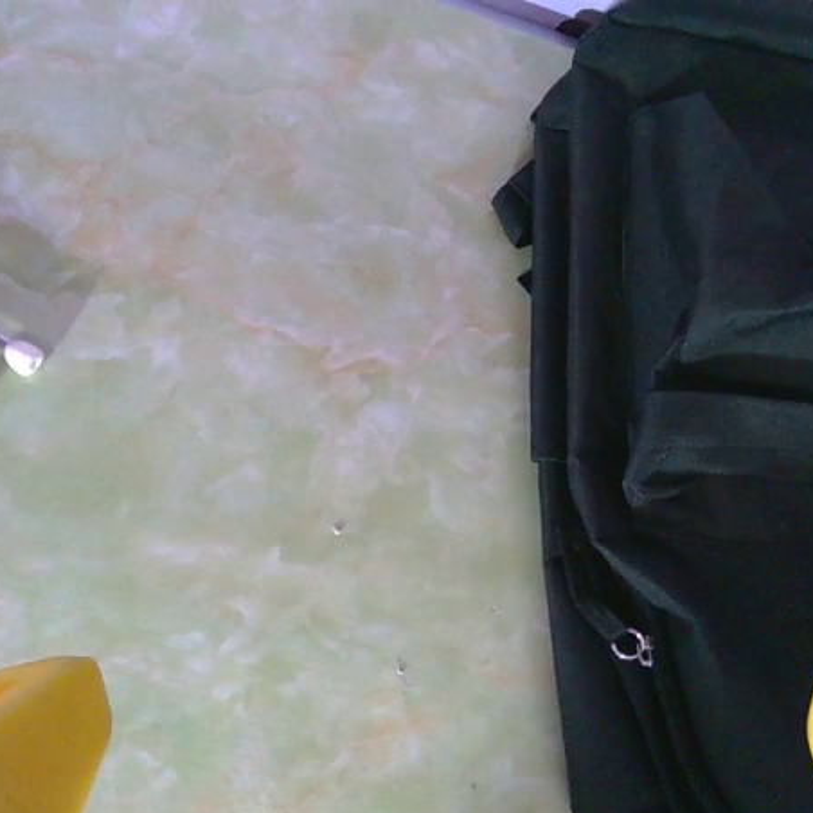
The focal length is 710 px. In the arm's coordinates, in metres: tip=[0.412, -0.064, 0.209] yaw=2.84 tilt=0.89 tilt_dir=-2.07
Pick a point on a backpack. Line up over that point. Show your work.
Backpack: pixel (767, 202)
Where the gripper would land: (339, 676)
Offset right in the image ≈ 0.152 m
Offset up in the image ≈ 0.181 m
Image right, in the arm's axes = (cos(yaw), sin(yaw)) = (cos(2.84), sin(2.84)) = (-0.955, 0.297)
Image up, in the arm's axes = (-sin(yaw), cos(yaw)) = (-0.297, -0.955)
Move = offset right · image right + offset up · image up = 0.152 · (-0.955, 0.297) + 0.181 · (-0.297, -0.955) = (-0.199, -0.128) m
Goal = tip + move = (0.412, -0.064) + (-0.199, -0.128) = (0.213, -0.192) m
Length of the move = √((-0.199)² + (-0.128)²) = 0.237 m
Already lined up (within 0.02 m)? 0.237 ≥ 0.02, so no
